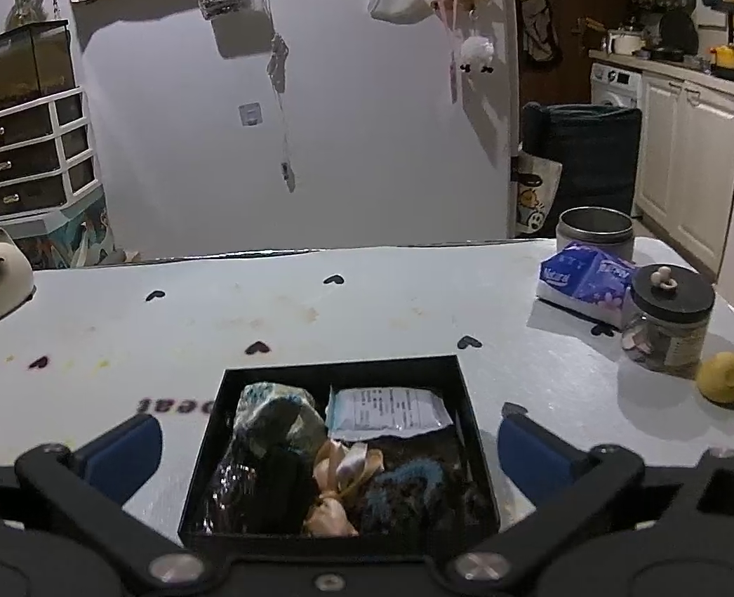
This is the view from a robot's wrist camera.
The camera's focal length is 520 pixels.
the surface at <608, 37> or the surface at <291, 428> farther away = the surface at <608, 37>
the surface at <302, 343> or the surface at <320, 41> farther away = the surface at <320, 41>
the surface at <569, 57> or the surface at <700, 279> farther away = the surface at <569, 57>
line length the surface at <569, 57> to the surface at <592, 190> = 2.16m
depth reading for the surface at <592, 190> = 1.42m
spatial distance the surface at <302, 343> to the surface at <608, 37> = 3.04m
